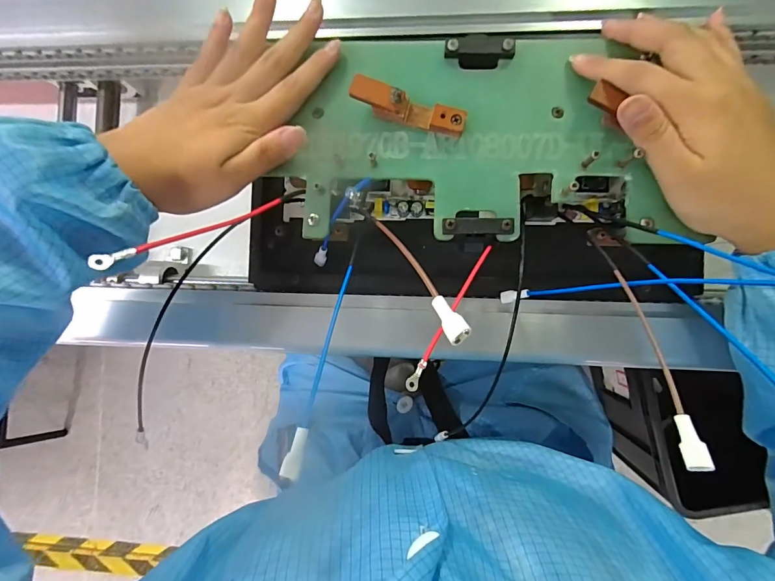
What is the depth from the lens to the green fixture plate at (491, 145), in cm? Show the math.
Edges: (277, 172), (644, 164)
True size parallel to the image plane ≈ 23.8 cm
Size in the image = sqrt((644 - 277)^2 + (172 - 164)^2) = 367 px
Focal length ≈ 390 px
Distance from the camera = focal length * true size / size in the image = 390 * 23.8 / 367 = 25.3 cm
